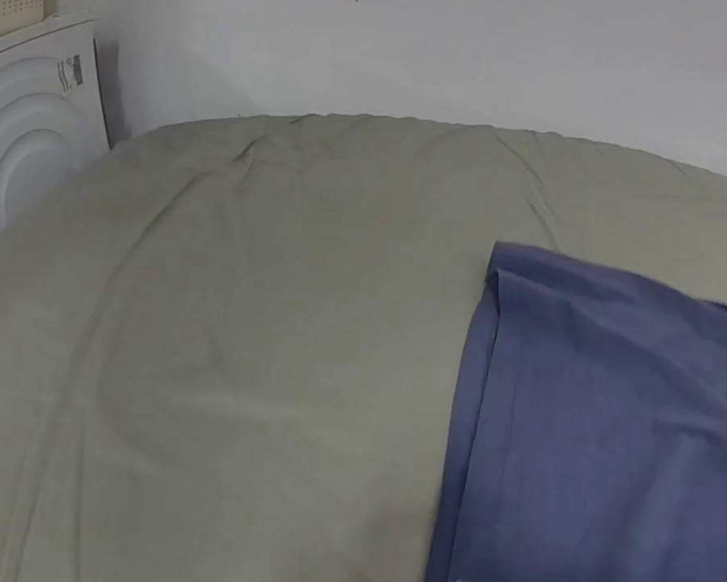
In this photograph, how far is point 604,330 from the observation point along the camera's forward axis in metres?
0.293

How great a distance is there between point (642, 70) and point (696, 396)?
2.866 feet

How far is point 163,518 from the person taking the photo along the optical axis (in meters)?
0.225

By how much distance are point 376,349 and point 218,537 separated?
0.521 feet

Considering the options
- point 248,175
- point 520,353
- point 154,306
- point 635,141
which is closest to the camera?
point 520,353

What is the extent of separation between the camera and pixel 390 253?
1.386ft

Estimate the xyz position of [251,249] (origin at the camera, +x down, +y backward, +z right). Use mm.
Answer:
(-43, -451, -108)

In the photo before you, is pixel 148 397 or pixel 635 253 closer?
pixel 148 397

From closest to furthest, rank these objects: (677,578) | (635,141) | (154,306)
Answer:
(677,578) < (154,306) < (635,141)

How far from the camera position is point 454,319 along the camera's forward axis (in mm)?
336

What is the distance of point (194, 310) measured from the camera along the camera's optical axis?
378 mm

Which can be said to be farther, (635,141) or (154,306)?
(635,141)

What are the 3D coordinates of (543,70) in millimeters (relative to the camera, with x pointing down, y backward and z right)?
(-490, -886, 333)

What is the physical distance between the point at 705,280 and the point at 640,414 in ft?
0.806

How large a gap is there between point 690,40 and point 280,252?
939 millimetres

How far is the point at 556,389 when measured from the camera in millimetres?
264

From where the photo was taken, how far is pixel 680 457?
210 mm

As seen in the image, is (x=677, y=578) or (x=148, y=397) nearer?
(x=677, y=578)

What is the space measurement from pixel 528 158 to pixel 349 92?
50.8 cm

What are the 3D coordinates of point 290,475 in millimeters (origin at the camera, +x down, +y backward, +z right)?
(96, -239, -43)

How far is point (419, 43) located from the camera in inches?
36.68

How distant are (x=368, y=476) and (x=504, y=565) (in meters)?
0.086

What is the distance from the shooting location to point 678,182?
2.154 ft
